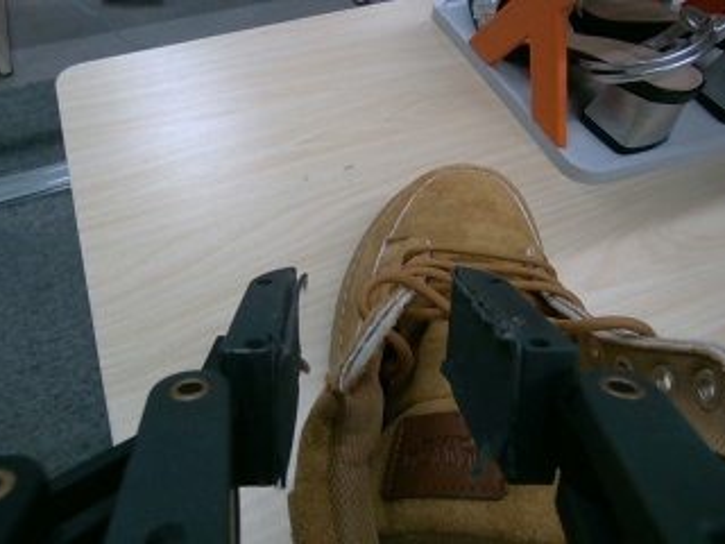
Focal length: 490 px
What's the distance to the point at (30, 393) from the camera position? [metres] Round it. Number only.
0.88

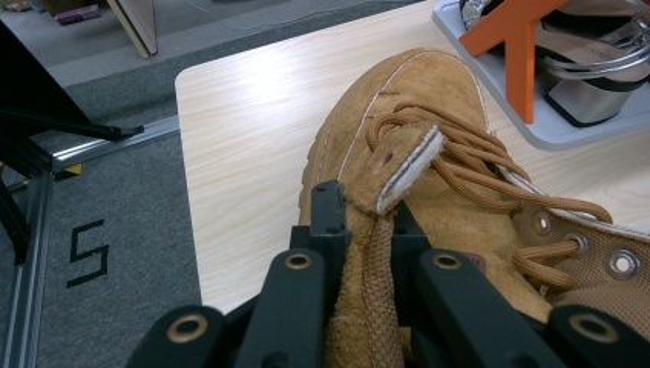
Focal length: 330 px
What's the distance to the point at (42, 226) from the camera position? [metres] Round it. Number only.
1.08

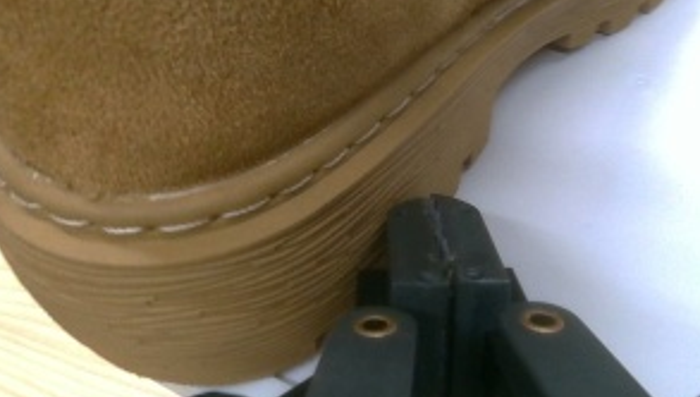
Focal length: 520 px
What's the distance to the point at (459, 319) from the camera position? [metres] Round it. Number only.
0.08

